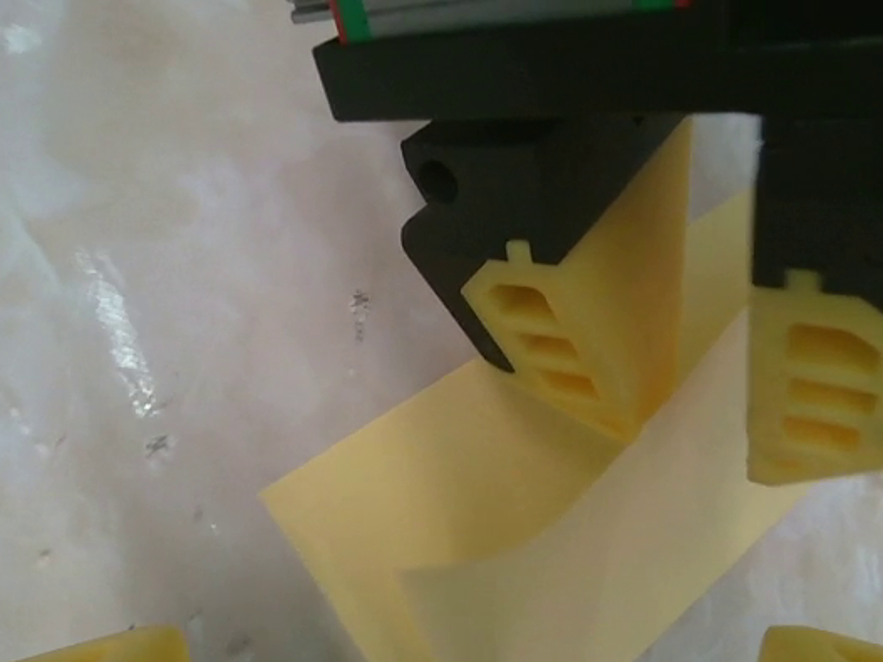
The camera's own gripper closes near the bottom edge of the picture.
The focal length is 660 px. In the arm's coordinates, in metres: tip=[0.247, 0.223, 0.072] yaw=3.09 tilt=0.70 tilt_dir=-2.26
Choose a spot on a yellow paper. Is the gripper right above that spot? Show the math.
Yellow paper: at (498, 568)
Going straight down, the gripper lands at: (350, 590)
Offset right in the image ≈ 0.037 m
Offset up in the image ≈ 0.003 m
Image right, in the arm's axes = (cos(yaw), sin(yaw)) = (cos(3.09), sin(3.09)) = (-0.999, 0.052)
Image up, in the arm's axes = (-sin(yaw), cos(yaw)) = (-0.052, -0.999)
Move = offset right * image right + offset up * image up = 0.037 * (-0.999, 0.052) + 0.003 * (-0.052, -0.999) = (-0.037, -0.001) m
Goal = tip + move = (0.247, 0.223) + (-0.037, -0.001) = (0.210, 0.222) m
Length of the move = sqrt((-0.037)^2 + (-0.001)^2) = 0.037 m
Lined up (within 0.02 m)? 0.037 >= 0.02, so no
